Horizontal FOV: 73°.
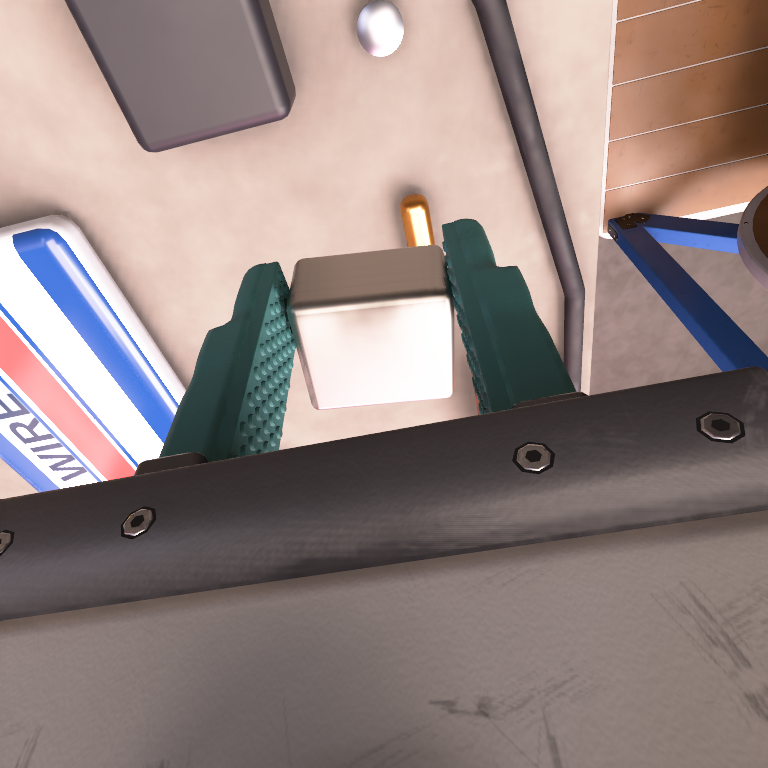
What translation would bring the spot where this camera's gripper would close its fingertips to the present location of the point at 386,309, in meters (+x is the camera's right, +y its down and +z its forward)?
(0.006, 0.013, -0.014)

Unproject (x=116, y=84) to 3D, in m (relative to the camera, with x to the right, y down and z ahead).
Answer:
(-0.138, -0.154, 0.264)

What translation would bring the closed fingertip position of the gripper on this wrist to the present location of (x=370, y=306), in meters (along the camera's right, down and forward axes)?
(0.001, 0.012, -0.015)

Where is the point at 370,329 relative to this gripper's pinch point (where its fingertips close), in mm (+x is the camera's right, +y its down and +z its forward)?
(1, 17, -10)

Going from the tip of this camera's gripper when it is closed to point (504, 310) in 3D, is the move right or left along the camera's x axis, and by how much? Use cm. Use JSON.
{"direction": "right", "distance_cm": 2.9}

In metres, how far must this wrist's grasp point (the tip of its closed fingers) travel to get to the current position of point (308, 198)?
0.229

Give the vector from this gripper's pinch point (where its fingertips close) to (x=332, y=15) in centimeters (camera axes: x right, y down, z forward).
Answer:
(-2.4, -17.2, 13.6)

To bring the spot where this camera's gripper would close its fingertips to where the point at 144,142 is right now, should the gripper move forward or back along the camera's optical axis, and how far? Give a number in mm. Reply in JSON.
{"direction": "forward", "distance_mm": 134}

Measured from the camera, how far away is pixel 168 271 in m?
0.385

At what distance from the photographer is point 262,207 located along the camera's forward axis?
1.166ft

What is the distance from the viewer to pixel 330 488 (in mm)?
63

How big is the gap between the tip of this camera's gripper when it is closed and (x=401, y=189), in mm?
226

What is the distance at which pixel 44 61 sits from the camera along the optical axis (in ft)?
0.965

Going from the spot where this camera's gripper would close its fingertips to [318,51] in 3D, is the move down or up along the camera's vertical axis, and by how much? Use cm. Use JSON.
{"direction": "up", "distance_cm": 15.9}

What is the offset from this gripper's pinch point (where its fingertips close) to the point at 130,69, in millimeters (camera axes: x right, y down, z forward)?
(-123, -127, 111)

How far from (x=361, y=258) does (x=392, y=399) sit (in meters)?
0.043

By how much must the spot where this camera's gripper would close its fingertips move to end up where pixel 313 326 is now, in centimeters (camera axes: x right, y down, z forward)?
(-1.4, 1.7, -1.1)

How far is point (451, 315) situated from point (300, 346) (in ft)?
0.139

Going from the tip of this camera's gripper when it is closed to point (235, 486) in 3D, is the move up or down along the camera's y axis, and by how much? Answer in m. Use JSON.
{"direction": "down", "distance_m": 0.046}

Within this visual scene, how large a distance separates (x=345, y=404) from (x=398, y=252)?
0.158 ft
